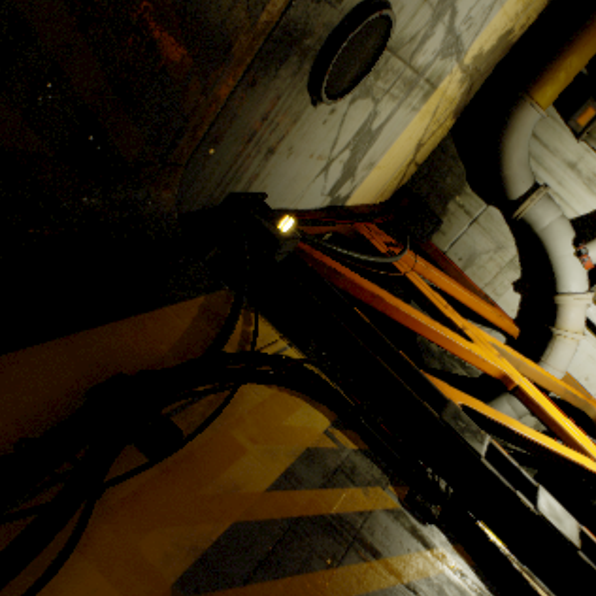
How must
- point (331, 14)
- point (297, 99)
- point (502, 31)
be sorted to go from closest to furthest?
1. point (331, 14)
2. point (297, 99)
3. point (502, 31)

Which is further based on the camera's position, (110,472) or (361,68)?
(361,68)

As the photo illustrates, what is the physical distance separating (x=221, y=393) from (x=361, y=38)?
9.06 feet

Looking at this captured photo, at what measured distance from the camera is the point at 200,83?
3534mm

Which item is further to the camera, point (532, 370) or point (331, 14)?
point (532, 370)

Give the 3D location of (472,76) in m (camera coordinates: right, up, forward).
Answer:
(2.24, 2.76, 7.74)

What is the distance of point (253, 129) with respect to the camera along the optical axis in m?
4.37

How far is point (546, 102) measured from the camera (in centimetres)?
794

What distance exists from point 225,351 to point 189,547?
4.02 ft

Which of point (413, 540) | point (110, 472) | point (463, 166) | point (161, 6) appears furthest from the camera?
point (463, 166)

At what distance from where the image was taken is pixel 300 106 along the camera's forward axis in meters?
4.67

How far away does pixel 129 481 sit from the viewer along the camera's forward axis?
2.37 metres

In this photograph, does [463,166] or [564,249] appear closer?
[564,249]

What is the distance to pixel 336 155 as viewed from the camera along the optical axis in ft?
19.9

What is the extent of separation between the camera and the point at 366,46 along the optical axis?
15.1ft

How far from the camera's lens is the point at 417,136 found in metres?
7.88

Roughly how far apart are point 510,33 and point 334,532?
6.94 metres

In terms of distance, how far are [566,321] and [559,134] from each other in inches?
105

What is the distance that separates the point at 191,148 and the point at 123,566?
2.61m

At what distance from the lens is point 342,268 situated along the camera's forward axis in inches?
230

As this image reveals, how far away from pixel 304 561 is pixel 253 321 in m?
1.72

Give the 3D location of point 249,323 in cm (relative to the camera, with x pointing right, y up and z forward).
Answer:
(-28, -18, 388)

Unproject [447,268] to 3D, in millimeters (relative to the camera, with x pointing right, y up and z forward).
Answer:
(2337, 427, 9194)
